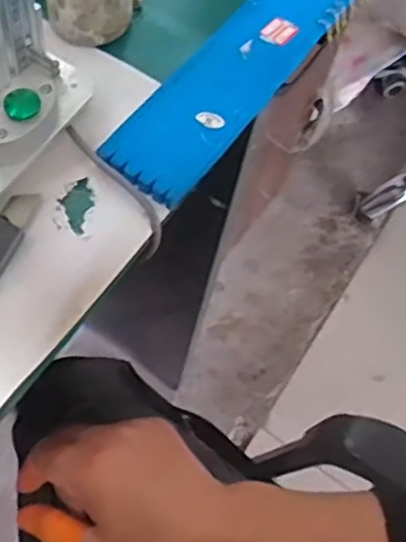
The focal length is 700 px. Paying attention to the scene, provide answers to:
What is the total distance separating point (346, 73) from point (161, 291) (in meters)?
0.471

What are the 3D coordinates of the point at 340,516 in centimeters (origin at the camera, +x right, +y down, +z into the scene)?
(8.0, 14.4, 44.8)

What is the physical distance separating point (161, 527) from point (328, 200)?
941 mm

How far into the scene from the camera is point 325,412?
3.903 ft

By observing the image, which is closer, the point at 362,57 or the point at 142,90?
the point at 142,90

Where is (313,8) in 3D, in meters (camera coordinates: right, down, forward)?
(0.085, -0.202, 0.532)

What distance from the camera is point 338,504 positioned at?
45.6 centimetres

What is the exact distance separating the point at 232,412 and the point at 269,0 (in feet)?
2.488

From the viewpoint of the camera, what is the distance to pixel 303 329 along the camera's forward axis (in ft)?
3.956

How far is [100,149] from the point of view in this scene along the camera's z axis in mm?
460

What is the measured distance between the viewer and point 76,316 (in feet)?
1.368

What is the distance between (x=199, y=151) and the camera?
0.469 meters

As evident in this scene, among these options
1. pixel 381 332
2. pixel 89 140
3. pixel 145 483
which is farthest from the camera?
pixel 381 332

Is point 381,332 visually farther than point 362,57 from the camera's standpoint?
Yes

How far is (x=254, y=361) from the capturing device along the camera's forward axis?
3.921 feet

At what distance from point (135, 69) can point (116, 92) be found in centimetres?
3.3

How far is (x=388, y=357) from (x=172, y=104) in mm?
839

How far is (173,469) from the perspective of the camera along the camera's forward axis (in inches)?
17.24

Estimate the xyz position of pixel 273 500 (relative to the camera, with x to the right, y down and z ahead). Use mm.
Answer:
(41, 136, 447)

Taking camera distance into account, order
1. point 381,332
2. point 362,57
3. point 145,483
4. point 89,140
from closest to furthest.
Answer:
1. point 145,483
2. point 89,140
3. point 362,57
4. point 381,332

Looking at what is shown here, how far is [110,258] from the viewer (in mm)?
438

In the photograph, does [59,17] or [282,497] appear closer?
[282,497]

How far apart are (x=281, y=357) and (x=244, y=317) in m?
0.094
